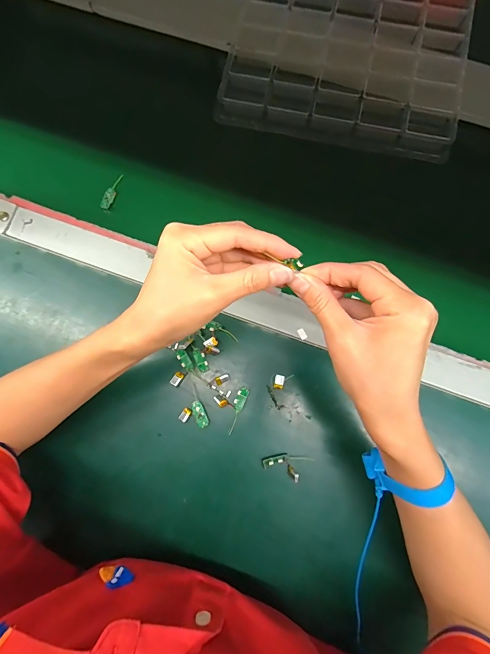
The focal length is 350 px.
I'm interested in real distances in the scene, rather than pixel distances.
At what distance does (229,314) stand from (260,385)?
0.088m

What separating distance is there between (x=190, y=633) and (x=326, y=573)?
0.179 m

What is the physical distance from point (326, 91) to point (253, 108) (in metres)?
0.094

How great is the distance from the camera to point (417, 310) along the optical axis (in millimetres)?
205

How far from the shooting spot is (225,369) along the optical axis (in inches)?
15.18

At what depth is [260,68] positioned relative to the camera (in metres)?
0.459

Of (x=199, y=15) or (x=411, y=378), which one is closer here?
(x=411, y=378)

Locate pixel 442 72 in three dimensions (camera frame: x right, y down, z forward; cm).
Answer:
(24.4, -31.4, 42.6)

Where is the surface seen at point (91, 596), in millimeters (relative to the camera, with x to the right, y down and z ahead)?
(-109, 192, 246)

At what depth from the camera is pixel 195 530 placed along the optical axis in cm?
35.8

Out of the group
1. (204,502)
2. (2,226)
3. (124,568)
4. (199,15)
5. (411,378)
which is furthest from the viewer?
(199,15)

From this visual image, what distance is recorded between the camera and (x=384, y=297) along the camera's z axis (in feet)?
0.701

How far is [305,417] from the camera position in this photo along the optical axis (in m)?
0.379

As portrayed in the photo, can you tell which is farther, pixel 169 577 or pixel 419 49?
pixel 419 49

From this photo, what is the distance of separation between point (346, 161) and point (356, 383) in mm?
418

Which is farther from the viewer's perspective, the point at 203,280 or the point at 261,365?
the point at 261,365

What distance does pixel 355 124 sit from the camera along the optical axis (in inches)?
16.81

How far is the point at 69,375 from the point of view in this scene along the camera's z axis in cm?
27.1

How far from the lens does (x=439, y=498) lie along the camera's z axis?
243 mm

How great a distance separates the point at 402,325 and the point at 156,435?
0.283 m

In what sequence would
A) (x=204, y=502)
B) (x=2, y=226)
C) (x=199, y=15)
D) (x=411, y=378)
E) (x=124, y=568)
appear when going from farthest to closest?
(x=199, y=15), (x=2, y=226), (x=204, y=502), (x=124, y=568), (x=411, y=378)

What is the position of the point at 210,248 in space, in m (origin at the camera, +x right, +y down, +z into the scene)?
(-0.022, -0.051, 0.227)

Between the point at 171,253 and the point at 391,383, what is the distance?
160 millimetres
